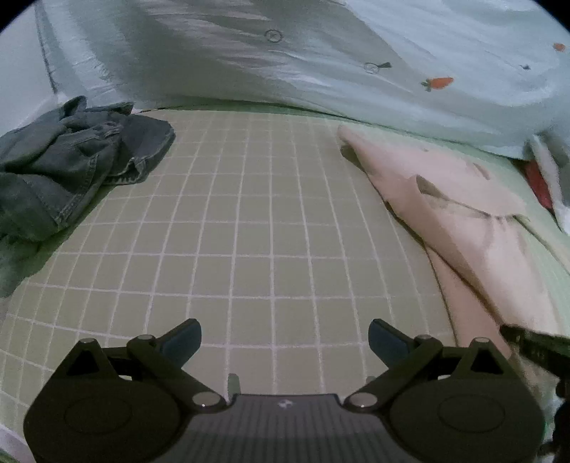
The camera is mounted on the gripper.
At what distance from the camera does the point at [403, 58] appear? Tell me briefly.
Measured from the camera, the point at [403, 58] is 0.346 m away.
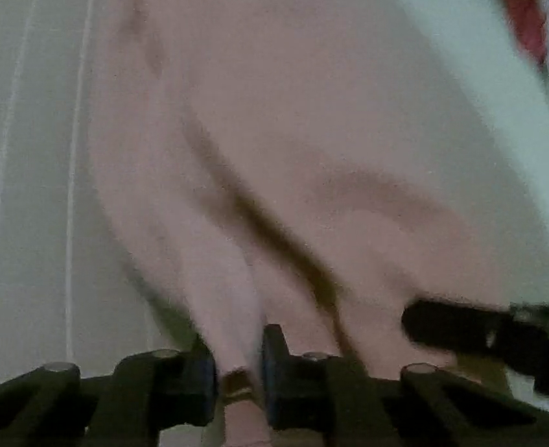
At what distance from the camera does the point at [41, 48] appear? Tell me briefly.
Measured from the camera, the point at [41, 48] is 0.246 m away.
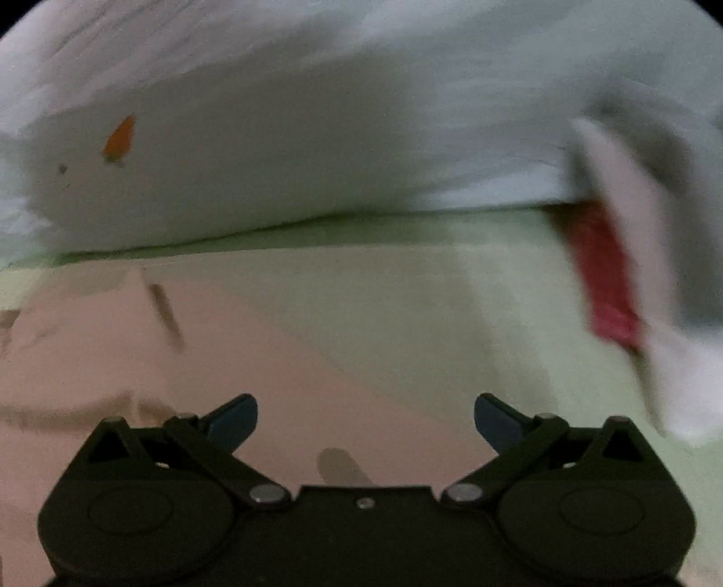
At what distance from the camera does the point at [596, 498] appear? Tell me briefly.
Measured from the camera, the point at [596, 498] is 0.045 m away.
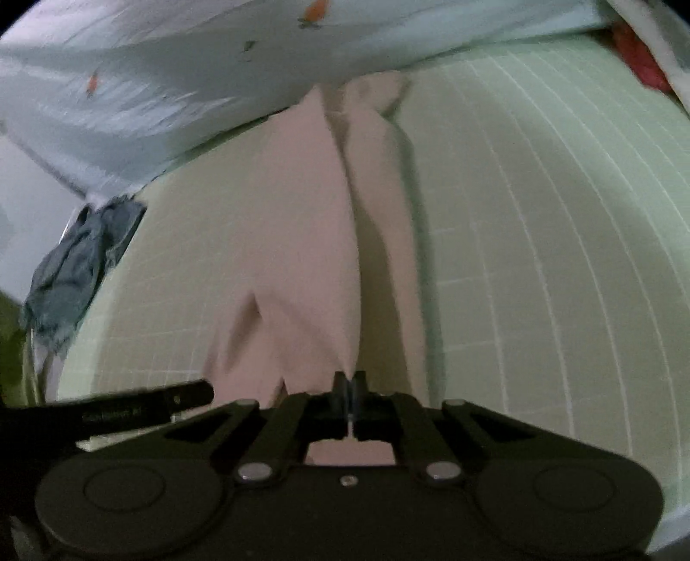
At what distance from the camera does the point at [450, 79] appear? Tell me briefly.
Measured from the camera, the point at [450, 79] is 0.346 m away.
